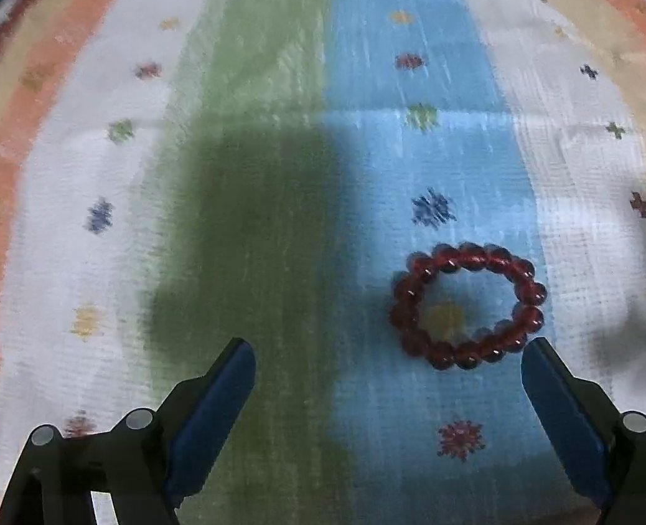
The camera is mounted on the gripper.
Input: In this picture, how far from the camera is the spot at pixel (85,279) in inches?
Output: 7.3 inches, roughly.
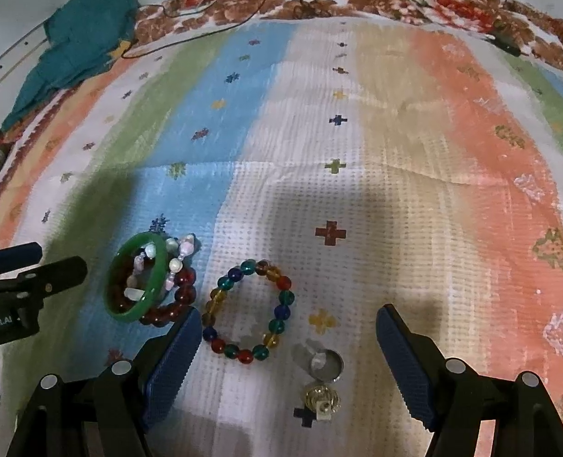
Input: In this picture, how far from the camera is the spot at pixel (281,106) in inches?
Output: 11.0 inches, roughly.
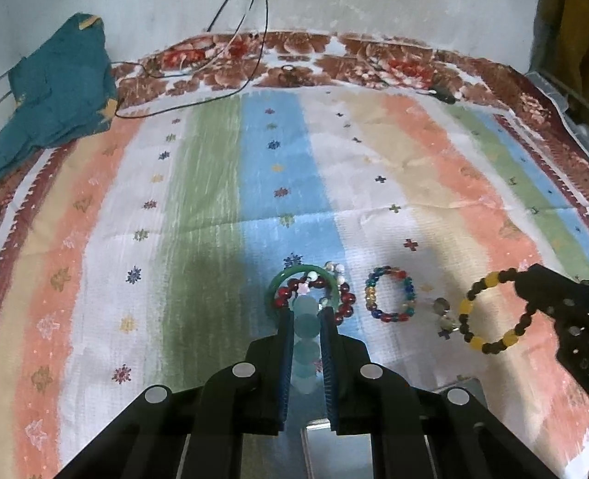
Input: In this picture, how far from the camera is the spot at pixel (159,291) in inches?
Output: 11.1 inches, roughly.
